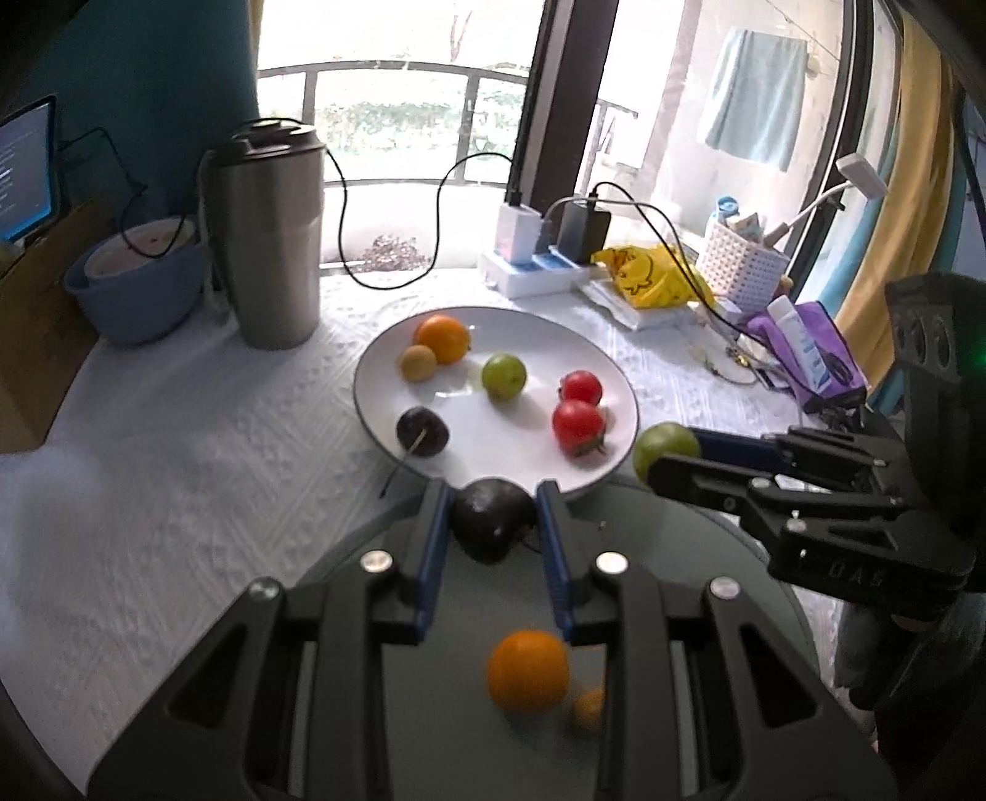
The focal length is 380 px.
Would a person facing the camera need to reach to their right to get the steel tumbler?
=> Yes.
Which direction, left or right, would the steel tumbler need to go to end up on the other side of the dark fruit at (492, 519) as seen by the camera?
=> Right.
Suppose you tipped the photo onto its side so its top edge faced right. Which of the dark fruit at (492, 519) or the steel tumbler would sit nearer the left edge?
=> The dark fruit.
